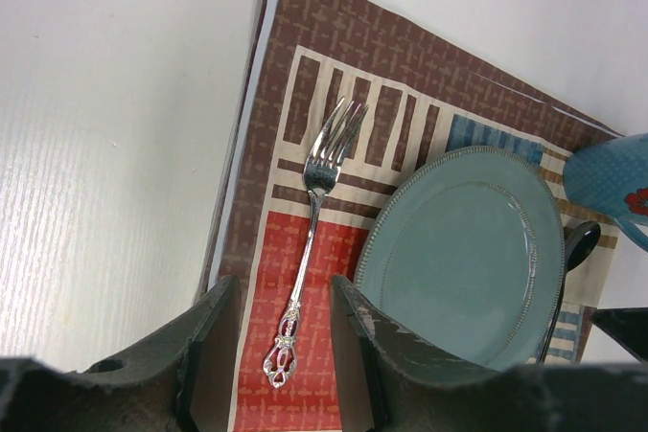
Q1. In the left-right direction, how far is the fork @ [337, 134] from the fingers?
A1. About 3.6 cm to the right, I think.

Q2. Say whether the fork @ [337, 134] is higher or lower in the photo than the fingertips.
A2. The fork @ [337, 134] is higher in the photo.

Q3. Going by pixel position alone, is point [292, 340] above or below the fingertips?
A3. In the image, point [292, 340] is below the fingertips.

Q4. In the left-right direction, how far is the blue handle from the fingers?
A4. About 32.4 cm to the right, I think.

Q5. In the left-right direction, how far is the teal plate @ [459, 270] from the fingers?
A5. About 14.4 cm to the right, I think.

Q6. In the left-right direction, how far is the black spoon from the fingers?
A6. About 28.1 cm to the right, I think.

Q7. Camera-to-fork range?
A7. Estimated at 28.4 cm.

